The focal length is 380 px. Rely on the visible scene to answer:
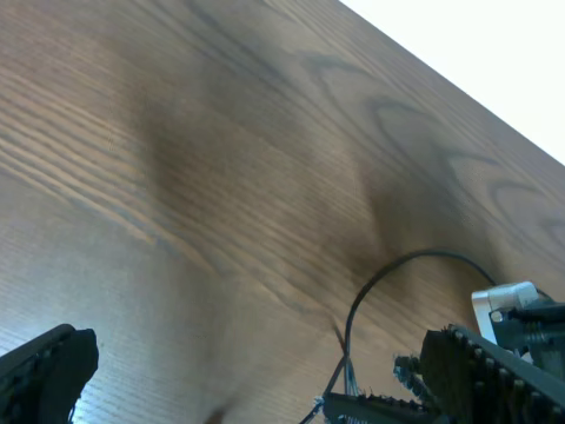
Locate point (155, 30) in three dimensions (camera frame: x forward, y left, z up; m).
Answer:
(0.362, 0.123, 0.176)

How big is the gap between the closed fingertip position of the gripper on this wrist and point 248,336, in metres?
0.275

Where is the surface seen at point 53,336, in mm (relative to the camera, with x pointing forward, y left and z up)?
(84, 52, -28)

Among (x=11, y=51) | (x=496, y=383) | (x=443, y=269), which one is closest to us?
(x=496, y=383)

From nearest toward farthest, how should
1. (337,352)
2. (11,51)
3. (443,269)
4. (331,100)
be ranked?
1. (11,51)
2. (337,352)
3. (331,100)
4. (443,269)

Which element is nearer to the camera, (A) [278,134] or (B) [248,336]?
(B) [248,336]

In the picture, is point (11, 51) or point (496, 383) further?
point (11, 51)

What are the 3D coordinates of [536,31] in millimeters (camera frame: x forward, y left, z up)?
(411, -265, 189)

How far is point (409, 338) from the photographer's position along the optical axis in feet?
1.397

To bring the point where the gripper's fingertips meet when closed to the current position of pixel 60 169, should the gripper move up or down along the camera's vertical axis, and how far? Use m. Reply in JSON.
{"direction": "up", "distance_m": 0.070}

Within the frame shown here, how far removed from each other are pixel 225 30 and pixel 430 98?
0.879 ft

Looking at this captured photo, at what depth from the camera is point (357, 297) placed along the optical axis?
0.408 metres

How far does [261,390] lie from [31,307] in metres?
0.211

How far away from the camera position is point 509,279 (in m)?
0.500

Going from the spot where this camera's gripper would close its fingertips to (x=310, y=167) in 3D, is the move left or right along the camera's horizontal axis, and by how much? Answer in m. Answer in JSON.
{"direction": "right", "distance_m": 0.035}

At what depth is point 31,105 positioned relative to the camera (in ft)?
1.016

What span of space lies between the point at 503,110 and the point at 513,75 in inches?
2.54

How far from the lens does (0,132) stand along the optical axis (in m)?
0.298

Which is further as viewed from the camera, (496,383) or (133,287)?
(133,287)

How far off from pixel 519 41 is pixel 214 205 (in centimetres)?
37.6

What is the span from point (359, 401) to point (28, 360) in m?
0.200

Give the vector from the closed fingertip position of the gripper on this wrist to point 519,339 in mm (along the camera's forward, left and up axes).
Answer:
(102, -125, -30)

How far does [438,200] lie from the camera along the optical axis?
472 millimetres

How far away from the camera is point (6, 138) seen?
0.299 meters

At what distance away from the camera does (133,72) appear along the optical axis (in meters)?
0.348

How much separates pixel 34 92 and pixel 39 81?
0.011 m

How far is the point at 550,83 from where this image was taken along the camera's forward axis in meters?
0.461
